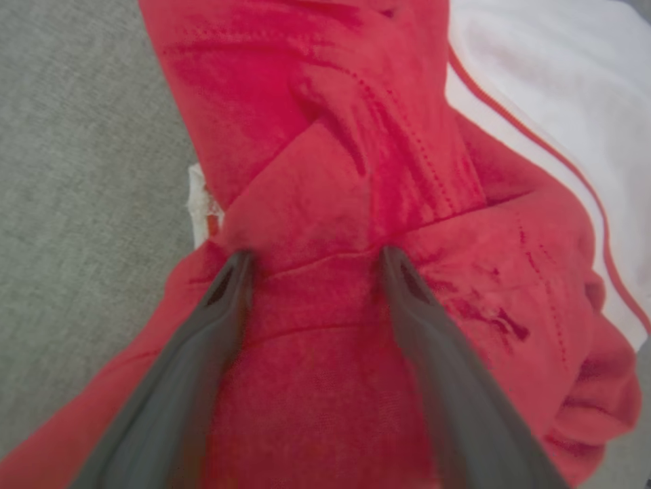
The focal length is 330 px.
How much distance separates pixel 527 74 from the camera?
0.428 ft

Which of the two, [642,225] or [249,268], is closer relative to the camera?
[249,268]

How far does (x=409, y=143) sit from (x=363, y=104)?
0.019 meters

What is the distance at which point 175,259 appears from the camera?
10.3cm

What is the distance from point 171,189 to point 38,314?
0.053m

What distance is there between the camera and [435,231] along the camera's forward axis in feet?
0.364

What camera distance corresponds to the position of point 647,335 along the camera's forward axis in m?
0.150

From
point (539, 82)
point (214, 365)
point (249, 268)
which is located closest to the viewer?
point (214, 365)

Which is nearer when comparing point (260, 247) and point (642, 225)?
point (260, 247)

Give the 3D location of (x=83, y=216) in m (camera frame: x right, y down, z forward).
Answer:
(-0.072, -0.008, 0.099)

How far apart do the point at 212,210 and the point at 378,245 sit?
53 millimetres

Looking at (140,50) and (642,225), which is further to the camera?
(642,225)

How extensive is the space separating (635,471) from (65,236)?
263 mm

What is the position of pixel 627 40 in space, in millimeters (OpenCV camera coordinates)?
(134, -90, 134)

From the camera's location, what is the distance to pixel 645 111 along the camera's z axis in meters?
0.140

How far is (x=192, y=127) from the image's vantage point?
0.335 ft

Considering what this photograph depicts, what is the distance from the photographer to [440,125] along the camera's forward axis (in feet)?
0.363

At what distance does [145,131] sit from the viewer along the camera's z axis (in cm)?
10.1

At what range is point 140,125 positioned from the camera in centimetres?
10.1

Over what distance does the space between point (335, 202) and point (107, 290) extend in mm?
73

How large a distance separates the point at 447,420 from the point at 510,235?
0.072 metres

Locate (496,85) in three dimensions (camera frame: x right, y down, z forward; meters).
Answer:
(0.069, -0.064, 0.129)

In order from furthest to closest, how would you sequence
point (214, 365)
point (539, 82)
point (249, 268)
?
point (539, 82)
point (249, 268)
point (214, 365)
